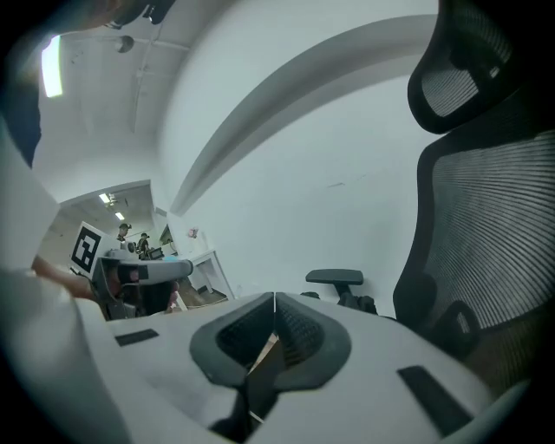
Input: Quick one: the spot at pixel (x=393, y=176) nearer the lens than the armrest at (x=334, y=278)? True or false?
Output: True.
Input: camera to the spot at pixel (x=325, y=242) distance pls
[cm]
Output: 57.2 centimetres.
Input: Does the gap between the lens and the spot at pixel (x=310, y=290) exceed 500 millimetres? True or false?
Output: True.
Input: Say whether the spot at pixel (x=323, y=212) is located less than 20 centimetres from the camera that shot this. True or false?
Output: False.
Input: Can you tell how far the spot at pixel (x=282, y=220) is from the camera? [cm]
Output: 67.9 centimetres.
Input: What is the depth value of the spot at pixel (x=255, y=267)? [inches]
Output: 36.7 inches.
